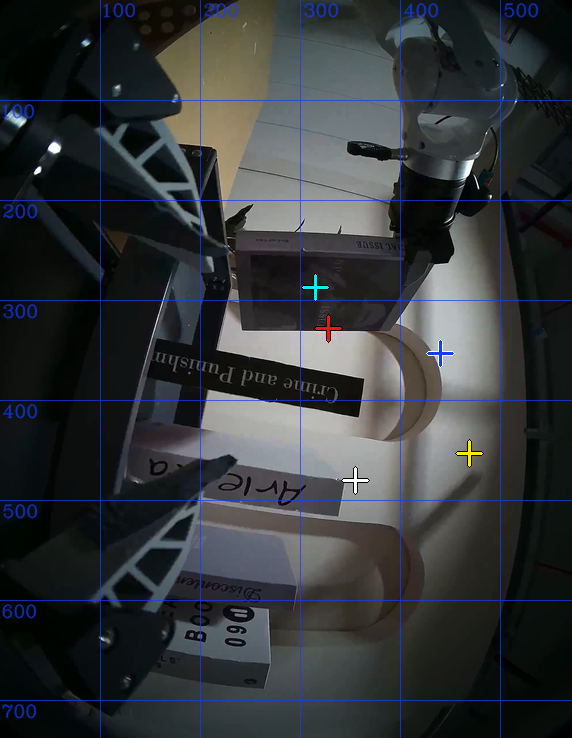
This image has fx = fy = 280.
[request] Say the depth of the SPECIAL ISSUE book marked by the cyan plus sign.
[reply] Approx. 0.40 m.
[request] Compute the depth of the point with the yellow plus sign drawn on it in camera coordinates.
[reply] Approx. 1.75 m.
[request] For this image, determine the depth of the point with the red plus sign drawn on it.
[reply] Approx. 0.50 m.
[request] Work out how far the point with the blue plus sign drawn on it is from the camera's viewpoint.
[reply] Approx. 1.89 m.
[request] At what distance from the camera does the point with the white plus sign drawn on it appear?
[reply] Approx. 1.62 m.
